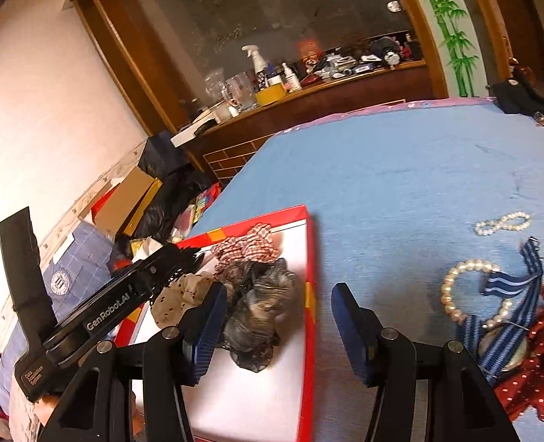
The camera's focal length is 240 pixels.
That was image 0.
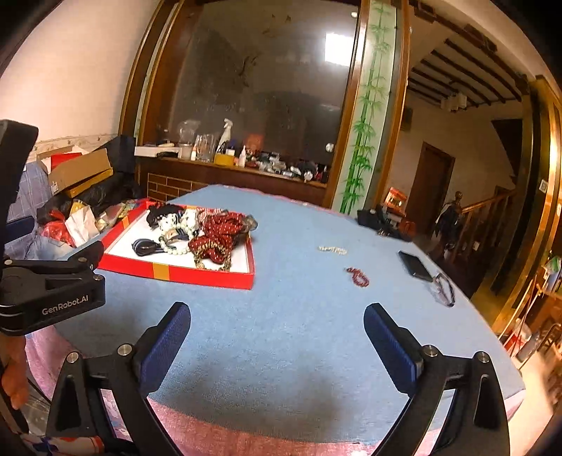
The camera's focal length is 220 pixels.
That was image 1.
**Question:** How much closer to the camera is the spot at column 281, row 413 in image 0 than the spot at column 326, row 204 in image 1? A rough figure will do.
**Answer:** 937 millimetres

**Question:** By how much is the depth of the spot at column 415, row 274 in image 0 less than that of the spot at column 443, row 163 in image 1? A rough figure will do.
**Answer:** 3385 millimetres

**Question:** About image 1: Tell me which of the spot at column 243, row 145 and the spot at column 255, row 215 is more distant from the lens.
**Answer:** The spot at column 243, row 145

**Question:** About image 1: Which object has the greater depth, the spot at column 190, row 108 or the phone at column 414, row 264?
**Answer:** The spot at column 190, row 108

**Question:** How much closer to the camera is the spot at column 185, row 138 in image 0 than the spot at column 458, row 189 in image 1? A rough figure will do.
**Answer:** 2515 millimetres

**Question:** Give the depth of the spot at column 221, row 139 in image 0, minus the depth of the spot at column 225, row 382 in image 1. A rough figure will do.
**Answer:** 849 millimetres

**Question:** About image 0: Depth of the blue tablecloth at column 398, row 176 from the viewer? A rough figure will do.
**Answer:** 292 millimetres

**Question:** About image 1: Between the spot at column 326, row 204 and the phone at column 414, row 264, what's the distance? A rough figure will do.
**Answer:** 618 millimetres

